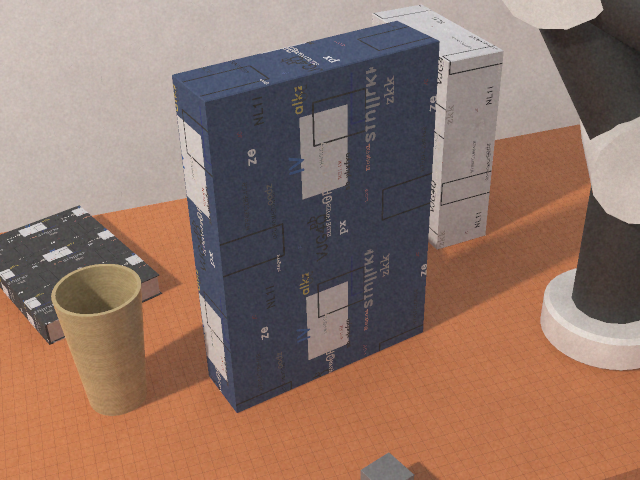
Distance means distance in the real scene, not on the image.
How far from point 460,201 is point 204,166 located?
1.195ft

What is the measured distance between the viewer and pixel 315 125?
2.013 feet

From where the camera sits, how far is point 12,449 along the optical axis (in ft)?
2.242

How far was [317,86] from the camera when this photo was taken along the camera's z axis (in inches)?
23.57

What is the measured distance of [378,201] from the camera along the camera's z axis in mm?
682

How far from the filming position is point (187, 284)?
0.862m

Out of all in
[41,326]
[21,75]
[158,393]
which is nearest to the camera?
[158,393]

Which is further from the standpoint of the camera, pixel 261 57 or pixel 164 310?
pixel 164 310

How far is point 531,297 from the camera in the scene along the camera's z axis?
2.732ft

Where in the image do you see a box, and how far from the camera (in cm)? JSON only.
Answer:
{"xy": [309, 204], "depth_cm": 64.6}

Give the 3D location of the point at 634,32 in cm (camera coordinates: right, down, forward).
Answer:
(21.2, -14.0, 58.2)

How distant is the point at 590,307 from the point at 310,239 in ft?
0.857

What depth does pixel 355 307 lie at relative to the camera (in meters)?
0.727

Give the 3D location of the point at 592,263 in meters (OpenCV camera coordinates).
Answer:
(0.229, 0.020, 0.727)

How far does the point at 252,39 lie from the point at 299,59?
0.495 metres

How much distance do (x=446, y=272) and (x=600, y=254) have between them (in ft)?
0.617

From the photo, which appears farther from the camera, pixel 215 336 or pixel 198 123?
pixel 215 336

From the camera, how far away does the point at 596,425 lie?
0.692m
